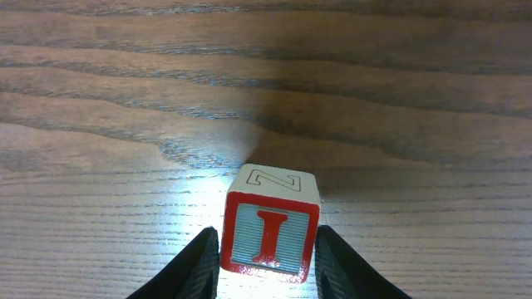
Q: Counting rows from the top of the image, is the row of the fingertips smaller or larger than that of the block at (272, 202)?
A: larger
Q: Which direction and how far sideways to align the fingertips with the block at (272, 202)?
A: 3 mm right
